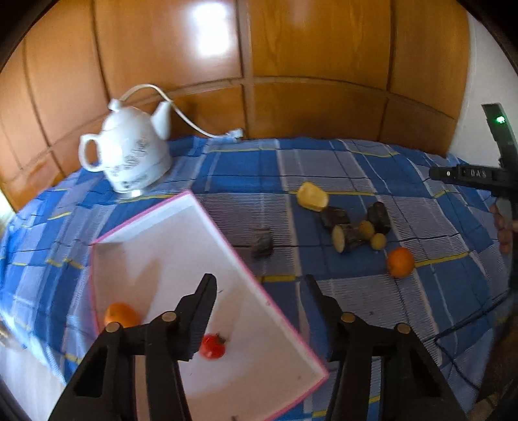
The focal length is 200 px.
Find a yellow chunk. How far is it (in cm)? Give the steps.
Pixel: (312, 196)
Opposite edges: (298, 189), (327, 206)
Apparent size = √((327 - 298)² + (206 - 189)²) = 34 px
Physical size ≈ 5.0 cm
Depth = focal length · physical size / apparent size = 200 · 5.0 / 34 = 29.4 cm
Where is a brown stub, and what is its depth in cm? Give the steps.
Pixel: (262, 243)
Opposite edges: (260, 229), (262, 257)
Apparent size = √((262 - 260)² + (257 - 229)²) = 28 px
Physical size ≈ 3.4 cm
Depth = focal length · physical size / apparent size = 200 · 3.4 / 28 = 24.3 cm
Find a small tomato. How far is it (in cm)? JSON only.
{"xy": [212, 346], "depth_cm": 14.8}
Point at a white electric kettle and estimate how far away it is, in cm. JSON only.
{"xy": [129, 159], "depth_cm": 29.3}
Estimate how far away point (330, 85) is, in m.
0.376
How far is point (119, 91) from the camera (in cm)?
34.0
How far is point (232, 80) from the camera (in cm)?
37.7
